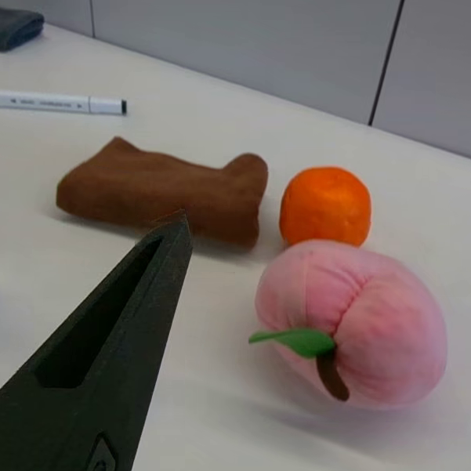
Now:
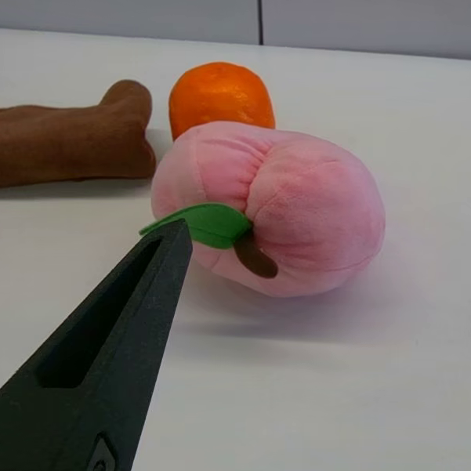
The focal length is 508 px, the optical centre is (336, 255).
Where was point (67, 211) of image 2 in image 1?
hidden
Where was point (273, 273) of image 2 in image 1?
[344, 397]
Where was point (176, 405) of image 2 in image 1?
out of view
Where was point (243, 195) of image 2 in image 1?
[335, 321]
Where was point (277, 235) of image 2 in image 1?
[354, 363]
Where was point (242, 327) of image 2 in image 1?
[301, 420]
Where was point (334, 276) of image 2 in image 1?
[392, 406]
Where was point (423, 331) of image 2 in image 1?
[455, 469]
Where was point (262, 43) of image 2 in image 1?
[371, 124]
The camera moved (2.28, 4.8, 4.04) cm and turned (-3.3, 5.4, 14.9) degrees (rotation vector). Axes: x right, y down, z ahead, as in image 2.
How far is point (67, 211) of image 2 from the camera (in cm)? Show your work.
In image 1: hidden, so can't triangulate
Depth ≈ 32.5 cm
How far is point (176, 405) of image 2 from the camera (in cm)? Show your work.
In image 1: out of view, so can't triangulate
Depth ≈ 22.0 cm
